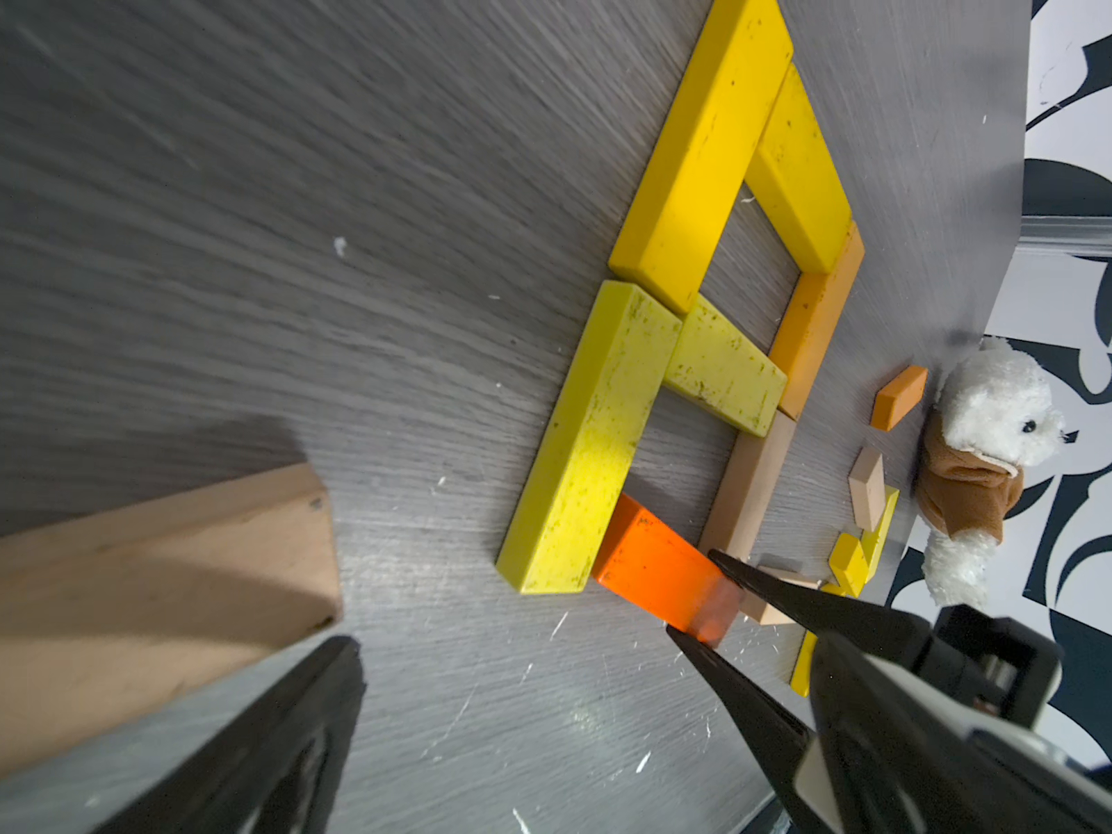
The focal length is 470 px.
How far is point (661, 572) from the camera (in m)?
0.168
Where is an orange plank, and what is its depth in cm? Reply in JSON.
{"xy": [808, 325], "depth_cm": 21.8}
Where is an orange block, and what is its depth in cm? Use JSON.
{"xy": [651, 568], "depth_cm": 16.4}
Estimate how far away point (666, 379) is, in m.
0.152
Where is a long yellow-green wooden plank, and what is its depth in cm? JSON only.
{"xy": [600, 415], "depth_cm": 13.4}
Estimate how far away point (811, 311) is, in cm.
21.9
